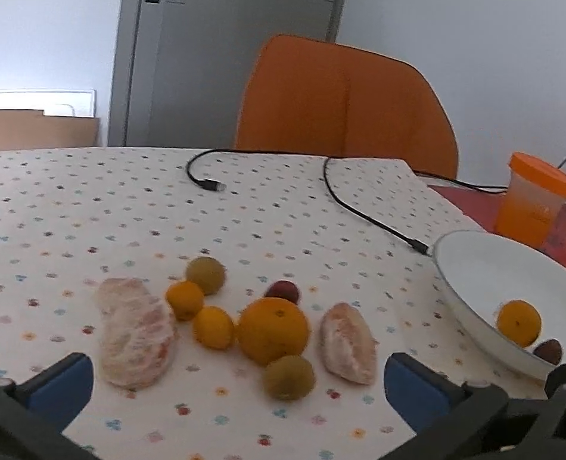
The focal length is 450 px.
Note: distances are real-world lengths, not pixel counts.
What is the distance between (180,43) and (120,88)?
0.279 m

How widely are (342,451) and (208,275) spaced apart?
0.144m

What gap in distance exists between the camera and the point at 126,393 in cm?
20.9

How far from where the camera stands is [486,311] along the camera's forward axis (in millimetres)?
347

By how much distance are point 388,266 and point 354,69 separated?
21.67 inches

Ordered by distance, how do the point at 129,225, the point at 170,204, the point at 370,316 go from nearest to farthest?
the point at 370,316, the point at 129,225, the point at 170,204

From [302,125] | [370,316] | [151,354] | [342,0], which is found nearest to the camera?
[151,354]

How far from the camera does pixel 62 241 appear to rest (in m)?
0.310

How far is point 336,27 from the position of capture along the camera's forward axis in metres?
1.689

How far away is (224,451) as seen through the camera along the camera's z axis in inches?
7.60

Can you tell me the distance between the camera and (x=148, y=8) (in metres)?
1.389

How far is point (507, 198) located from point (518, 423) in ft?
1.725

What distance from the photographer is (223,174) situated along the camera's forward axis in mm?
484

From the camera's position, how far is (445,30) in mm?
1176

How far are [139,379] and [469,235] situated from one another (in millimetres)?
326

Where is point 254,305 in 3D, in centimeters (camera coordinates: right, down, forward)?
(-1.6, 4.3, 25.1)

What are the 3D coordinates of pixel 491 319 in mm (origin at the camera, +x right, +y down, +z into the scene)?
(176, 72, 338)

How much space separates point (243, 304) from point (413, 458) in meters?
0.236

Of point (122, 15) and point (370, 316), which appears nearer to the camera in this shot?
point (370, 316)

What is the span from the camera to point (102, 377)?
0.213 metres

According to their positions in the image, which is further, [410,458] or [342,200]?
[342,200]

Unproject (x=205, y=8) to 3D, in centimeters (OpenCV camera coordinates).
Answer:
(-26.9, -81.8, 147.1)

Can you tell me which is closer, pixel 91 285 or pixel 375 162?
pixel 91 285
